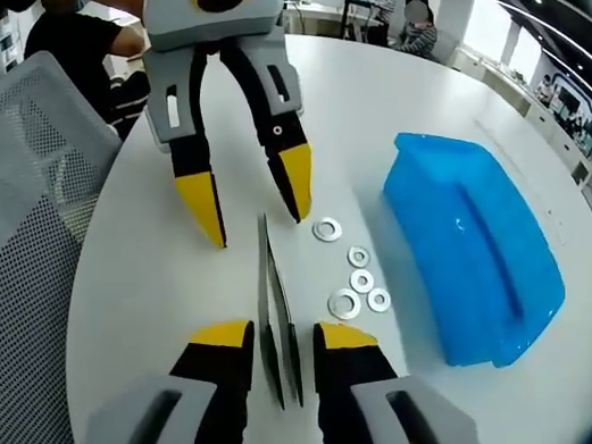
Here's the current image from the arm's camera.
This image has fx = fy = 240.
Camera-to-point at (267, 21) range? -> 9.9 cm
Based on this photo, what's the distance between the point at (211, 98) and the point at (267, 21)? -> 19.3 cm
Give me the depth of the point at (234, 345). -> 8.2 cm
